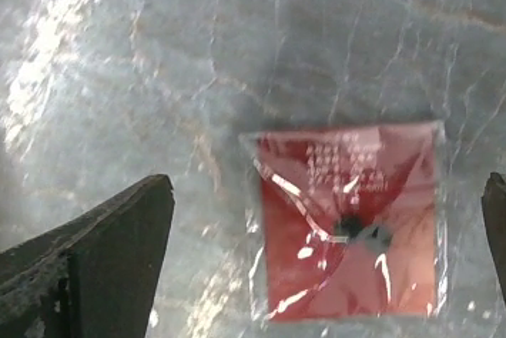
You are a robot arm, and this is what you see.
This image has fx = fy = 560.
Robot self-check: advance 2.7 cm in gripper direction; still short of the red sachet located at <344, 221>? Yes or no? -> no
